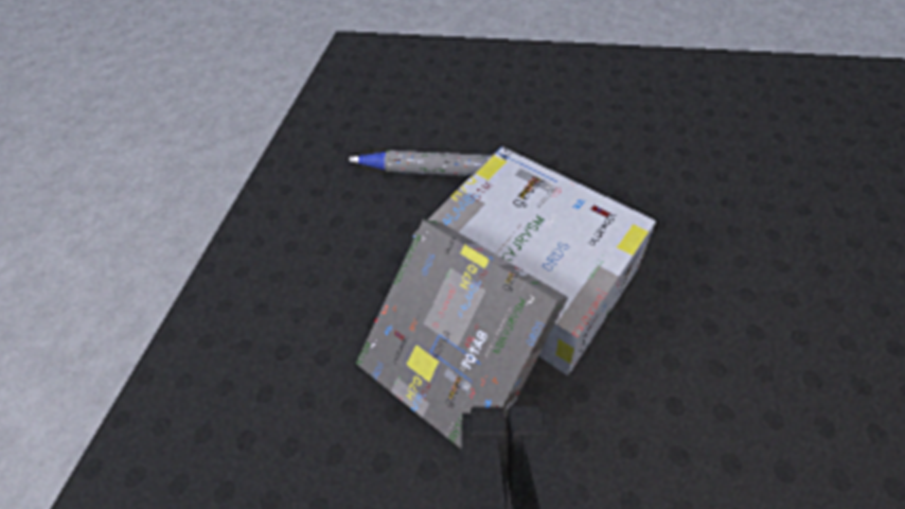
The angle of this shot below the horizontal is 55 deg.
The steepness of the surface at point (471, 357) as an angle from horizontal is 41 deg.
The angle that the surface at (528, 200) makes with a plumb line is 90 deg.
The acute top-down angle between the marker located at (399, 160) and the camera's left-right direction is 8 deg.
